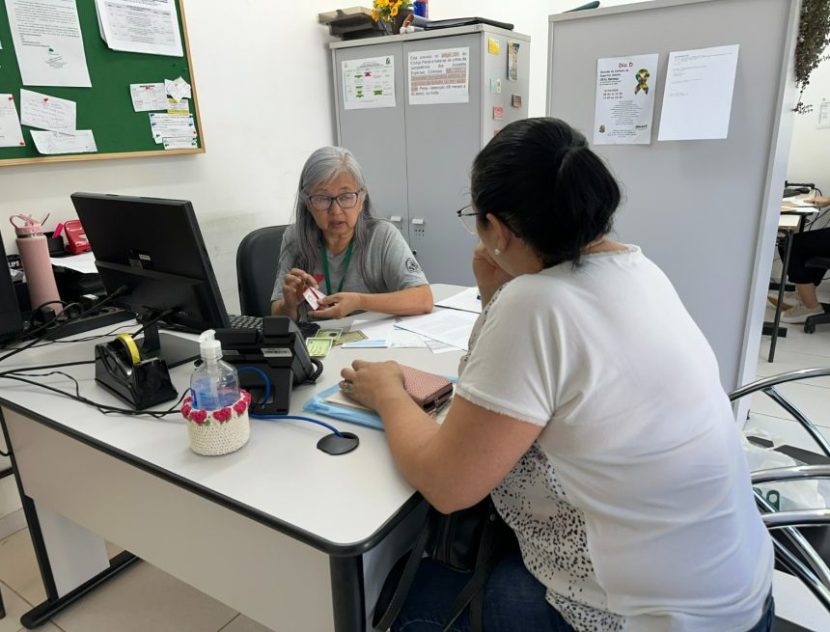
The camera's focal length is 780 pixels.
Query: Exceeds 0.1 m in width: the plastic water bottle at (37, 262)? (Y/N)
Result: N
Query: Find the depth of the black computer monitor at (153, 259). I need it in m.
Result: Depth: 1.7 m.
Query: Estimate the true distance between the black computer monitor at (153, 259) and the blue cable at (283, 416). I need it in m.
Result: They're about 0.5 m apart.
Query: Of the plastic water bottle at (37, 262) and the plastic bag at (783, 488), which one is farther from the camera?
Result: That's the plastic water bottle.
